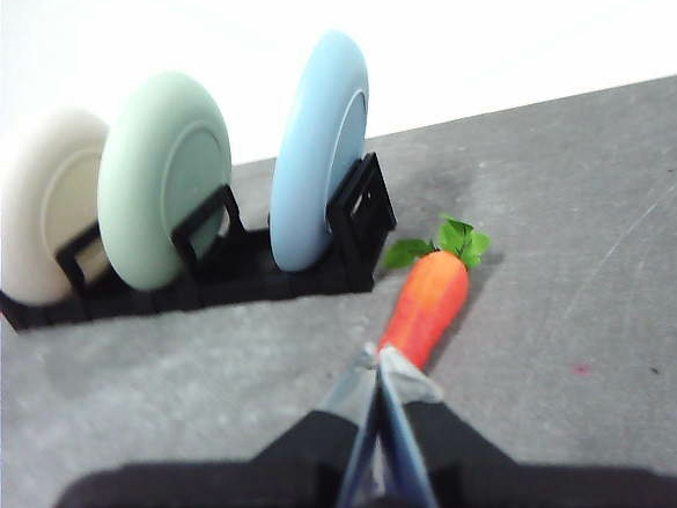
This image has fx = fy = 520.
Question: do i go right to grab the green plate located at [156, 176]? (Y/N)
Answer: N

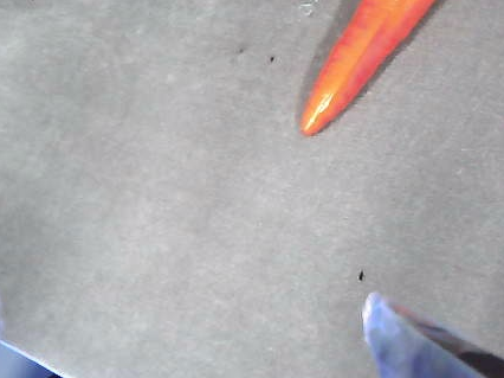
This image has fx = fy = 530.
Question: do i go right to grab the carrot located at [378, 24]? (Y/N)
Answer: Y

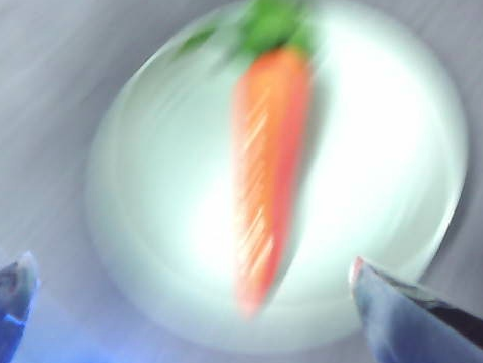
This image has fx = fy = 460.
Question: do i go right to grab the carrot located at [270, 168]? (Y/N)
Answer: Y

